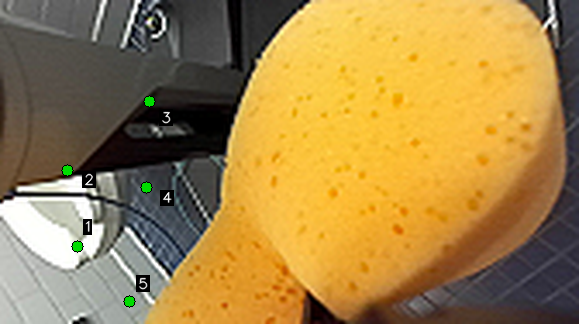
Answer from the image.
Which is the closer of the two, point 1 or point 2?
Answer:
point 2
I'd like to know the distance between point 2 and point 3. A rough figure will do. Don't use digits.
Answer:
seven centimetres
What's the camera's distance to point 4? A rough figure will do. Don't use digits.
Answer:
one hundred eight centimetres
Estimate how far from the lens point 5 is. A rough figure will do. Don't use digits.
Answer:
one hundred ten centimetres
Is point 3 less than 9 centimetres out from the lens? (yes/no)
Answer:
no
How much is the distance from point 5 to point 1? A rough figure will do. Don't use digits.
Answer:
forty-three centimetres
